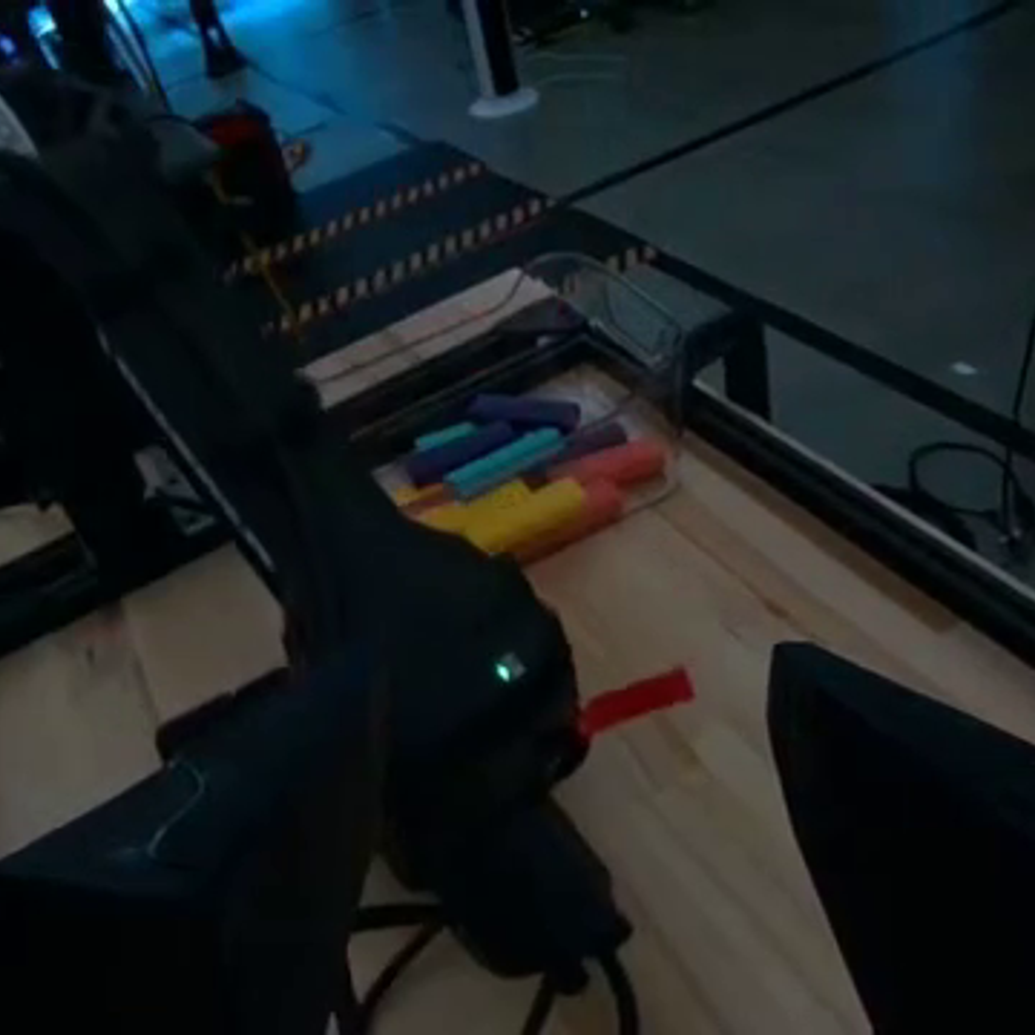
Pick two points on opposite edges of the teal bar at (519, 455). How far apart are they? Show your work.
True size ≈ 8.0 cm
Opposite edges: (452, 489), (558, 436)
Size in pixels = sqrt((558 - 452)^2 + (489 - 436)^2) = 119 px
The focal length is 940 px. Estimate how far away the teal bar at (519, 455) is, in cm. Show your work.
Distance from the camera = focal length * true size / size in pixels = 940 * 8.0 / 119 = 63.2 cm
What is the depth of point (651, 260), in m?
2.653
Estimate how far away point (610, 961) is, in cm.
38.4
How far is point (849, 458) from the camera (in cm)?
185.1
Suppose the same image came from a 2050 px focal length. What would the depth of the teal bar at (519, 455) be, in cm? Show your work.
Distance from the camera = focal length * true size / size in pixels = 2050 * 8.0 / 119 = 137.8 cm
